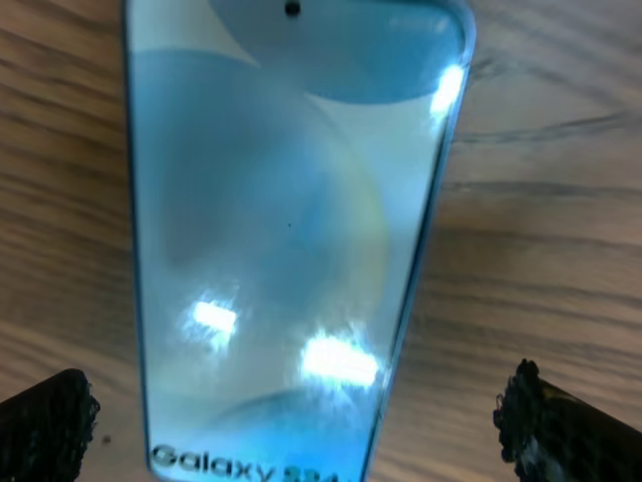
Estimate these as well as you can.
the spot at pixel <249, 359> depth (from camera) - 0.125 m
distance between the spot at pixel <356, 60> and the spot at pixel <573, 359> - 0.106 m
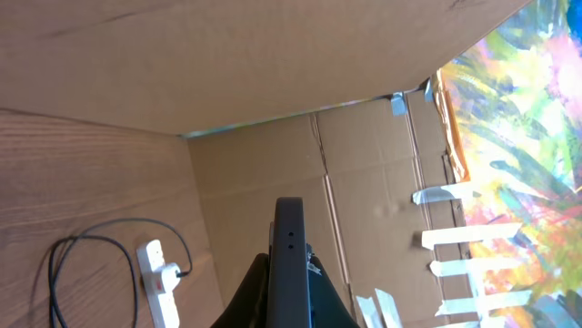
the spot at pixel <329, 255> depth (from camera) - 0.983 m
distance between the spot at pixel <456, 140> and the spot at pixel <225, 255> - 0.843 m
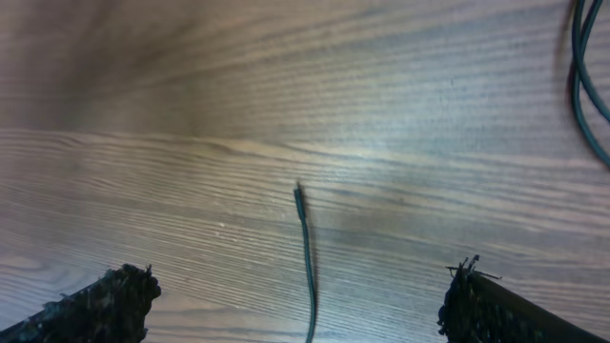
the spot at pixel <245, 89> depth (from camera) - 0.298 m
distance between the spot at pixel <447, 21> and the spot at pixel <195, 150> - 0.254 m
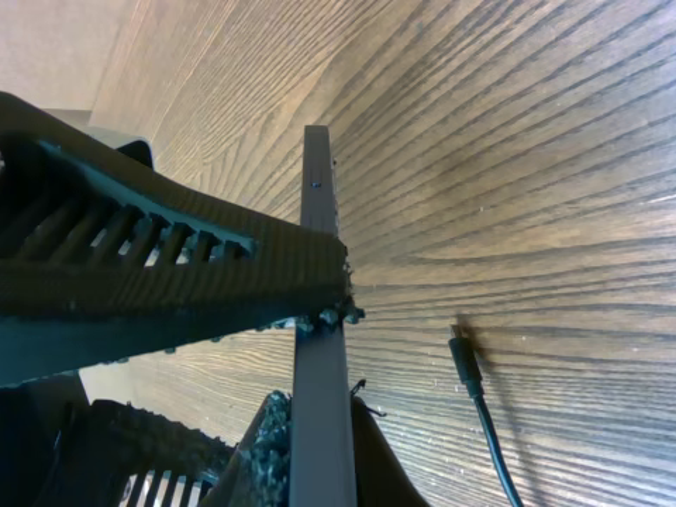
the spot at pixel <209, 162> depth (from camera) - 0.414 m
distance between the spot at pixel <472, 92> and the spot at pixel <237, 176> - 0.229 m
